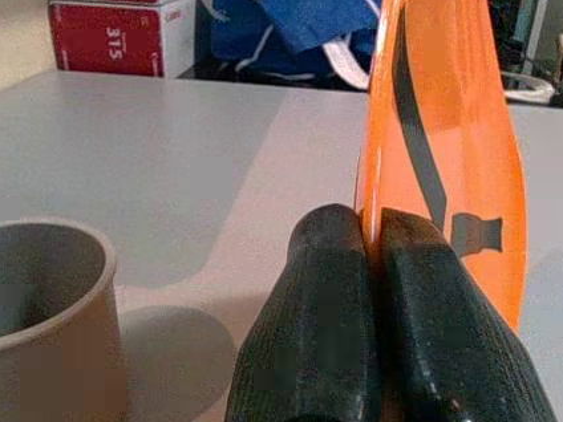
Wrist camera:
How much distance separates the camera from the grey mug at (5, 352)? 18.6 centimetres
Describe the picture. Two dark gripper fingers hold a shiny orange object with black markings over a pale table, with a cup to the left and a red and white box and blue fabric behind.
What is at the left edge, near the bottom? A grey-brown cup
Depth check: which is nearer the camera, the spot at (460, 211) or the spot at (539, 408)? the spot at (539, 408)
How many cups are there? There is one cup.
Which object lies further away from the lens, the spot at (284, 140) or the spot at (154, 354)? the spot at (284, 140)
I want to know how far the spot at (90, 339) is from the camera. 21.3 centimetres
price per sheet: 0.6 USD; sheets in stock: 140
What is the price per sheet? The price per sheet is 0.6 USD.
